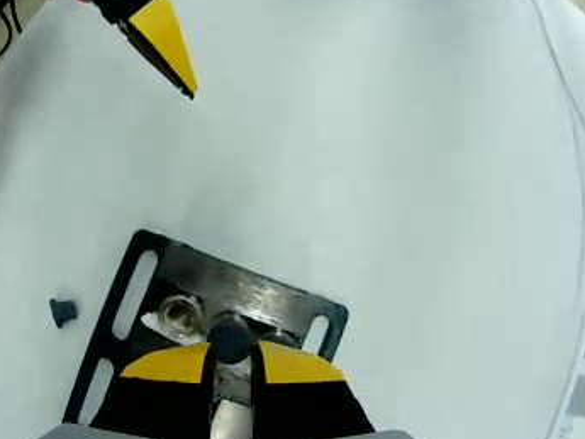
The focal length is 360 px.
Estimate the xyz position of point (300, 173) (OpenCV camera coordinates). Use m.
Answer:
(0.006, -0.029, 0.229)

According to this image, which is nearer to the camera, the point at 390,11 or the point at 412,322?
the point at 412,322

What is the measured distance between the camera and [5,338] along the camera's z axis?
0.568ft

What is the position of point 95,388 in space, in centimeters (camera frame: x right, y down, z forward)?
(-11.3, 10.9, 17.9)

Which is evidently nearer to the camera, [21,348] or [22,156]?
[21,348]

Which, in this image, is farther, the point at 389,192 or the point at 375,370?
the point at 389,192

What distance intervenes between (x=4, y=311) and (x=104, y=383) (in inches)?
3.33

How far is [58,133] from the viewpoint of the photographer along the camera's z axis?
205mm

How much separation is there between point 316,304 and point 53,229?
167 millimetres

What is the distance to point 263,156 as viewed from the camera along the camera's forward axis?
227 mm

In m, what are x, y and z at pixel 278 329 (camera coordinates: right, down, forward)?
(-0.005, 0.052, 0.164)

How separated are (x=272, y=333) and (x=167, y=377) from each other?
0.084 metres

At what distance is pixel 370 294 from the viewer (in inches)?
8.75

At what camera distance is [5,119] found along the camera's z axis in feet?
0.649

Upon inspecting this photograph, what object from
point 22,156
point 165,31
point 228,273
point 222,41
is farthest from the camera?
point 222,41

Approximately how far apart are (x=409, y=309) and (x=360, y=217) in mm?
70

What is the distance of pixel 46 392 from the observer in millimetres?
173

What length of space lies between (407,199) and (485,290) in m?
0.095

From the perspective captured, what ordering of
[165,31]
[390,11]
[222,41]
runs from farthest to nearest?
[390,11] > [222,41] > [165,31]

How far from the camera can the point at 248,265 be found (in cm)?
21.2

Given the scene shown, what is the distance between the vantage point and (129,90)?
219mm

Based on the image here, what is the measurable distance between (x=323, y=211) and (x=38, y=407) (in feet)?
0.756

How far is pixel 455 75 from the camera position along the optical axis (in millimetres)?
271
